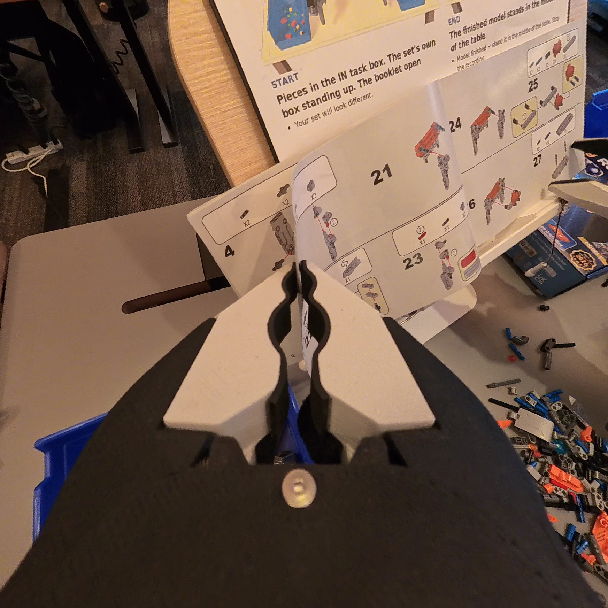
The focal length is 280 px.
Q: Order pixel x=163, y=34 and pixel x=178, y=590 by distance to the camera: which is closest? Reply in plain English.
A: Pretty sure it's pixel x=178, y=590.
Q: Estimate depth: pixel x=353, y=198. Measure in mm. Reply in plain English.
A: Maybe 159 mm.
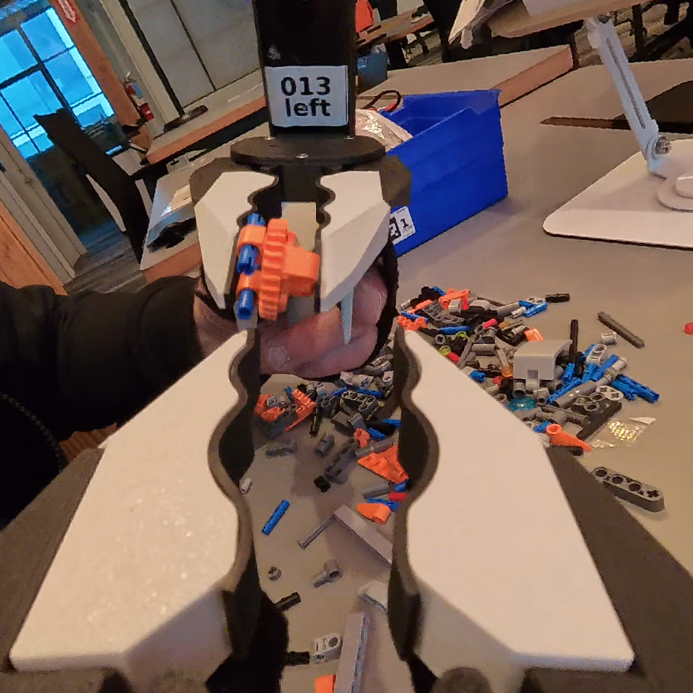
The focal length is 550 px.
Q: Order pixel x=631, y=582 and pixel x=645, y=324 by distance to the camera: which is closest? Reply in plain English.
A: Pretty sure it's pixel x=631, y=582.
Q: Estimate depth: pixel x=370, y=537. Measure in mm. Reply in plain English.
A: Maybe 278 mm.
